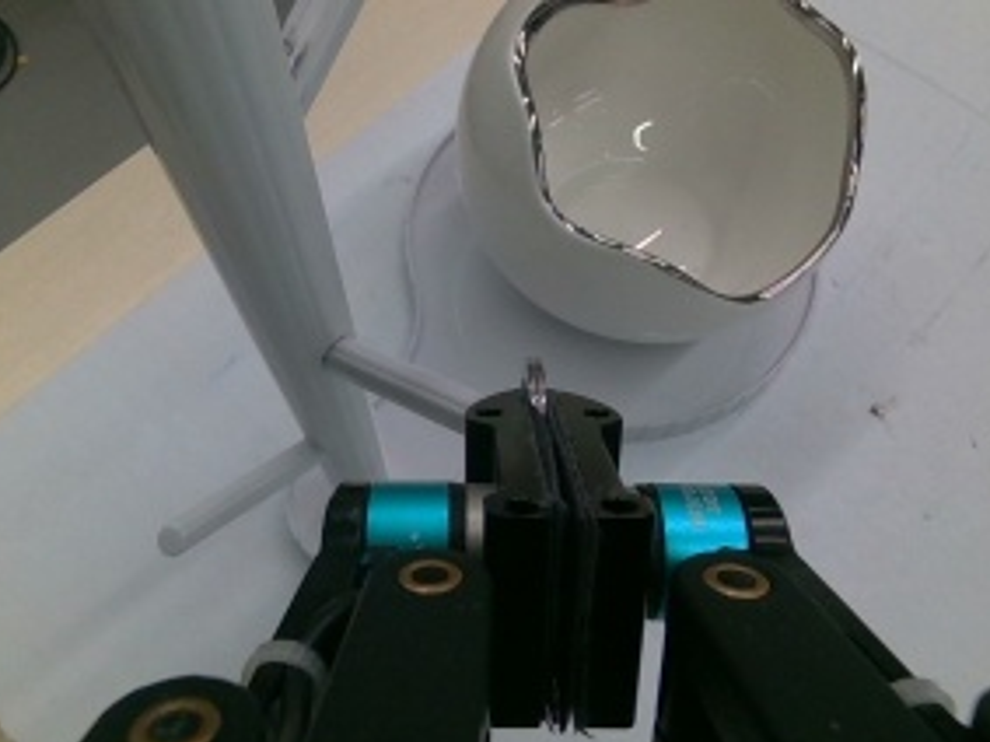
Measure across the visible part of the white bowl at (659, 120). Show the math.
Actual span: about 13.2 cm
Opposite edges: (463, 171), (855, 171)
Span in pixels = 855 - 463 = 392 px
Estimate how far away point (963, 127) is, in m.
0.357
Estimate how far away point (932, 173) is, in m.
0.346
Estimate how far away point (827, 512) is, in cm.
27.9
